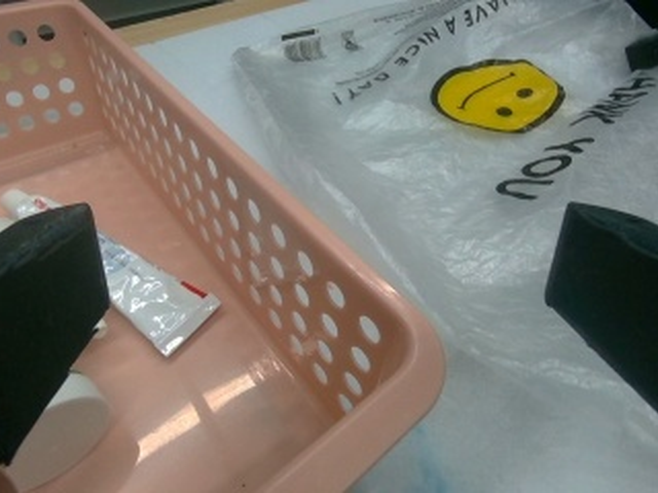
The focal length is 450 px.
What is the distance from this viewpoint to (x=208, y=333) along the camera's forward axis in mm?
198

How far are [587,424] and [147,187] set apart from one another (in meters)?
0.25

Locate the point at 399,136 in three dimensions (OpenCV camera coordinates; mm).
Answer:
(49, -76, 312)

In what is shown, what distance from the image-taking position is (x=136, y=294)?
0.20 m

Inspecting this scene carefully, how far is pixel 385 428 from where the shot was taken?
0.10 meters

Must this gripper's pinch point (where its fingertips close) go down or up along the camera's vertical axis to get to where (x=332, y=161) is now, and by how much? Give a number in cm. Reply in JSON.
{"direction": "up", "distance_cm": 5.1}

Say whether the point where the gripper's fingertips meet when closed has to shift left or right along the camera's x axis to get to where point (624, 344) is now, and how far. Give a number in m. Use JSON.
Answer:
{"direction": "right", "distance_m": 0.047}

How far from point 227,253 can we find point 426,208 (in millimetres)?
126

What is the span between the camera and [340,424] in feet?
0.31

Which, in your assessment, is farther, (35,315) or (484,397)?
(484,397)

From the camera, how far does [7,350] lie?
0.06 metres

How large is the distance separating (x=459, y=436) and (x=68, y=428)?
143mm

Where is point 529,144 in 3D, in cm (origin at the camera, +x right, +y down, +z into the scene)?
(13.8, -7.0, 31.5)

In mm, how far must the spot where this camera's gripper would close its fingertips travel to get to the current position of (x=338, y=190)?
167

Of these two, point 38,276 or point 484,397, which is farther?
point 484,397

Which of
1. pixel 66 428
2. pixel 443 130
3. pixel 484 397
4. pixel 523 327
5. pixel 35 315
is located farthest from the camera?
pixel 443 130

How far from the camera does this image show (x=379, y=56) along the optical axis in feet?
1.28

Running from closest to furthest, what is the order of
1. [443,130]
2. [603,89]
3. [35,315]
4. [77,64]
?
[35,315] < [77,64] < [443,130] < [603,89]

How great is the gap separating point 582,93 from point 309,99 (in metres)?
0.22

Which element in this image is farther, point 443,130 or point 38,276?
point 443,130

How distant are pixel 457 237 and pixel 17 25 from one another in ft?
0.89

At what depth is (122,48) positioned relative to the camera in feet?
0.69

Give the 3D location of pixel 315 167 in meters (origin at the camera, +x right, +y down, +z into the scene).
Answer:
(-0.009, -0.051, 0.286)

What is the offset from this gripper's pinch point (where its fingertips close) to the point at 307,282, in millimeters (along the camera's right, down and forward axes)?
(-6, 16, 39)

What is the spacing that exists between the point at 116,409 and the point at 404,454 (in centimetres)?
11.4

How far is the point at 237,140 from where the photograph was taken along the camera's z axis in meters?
0.30

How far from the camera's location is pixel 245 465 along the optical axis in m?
0.16
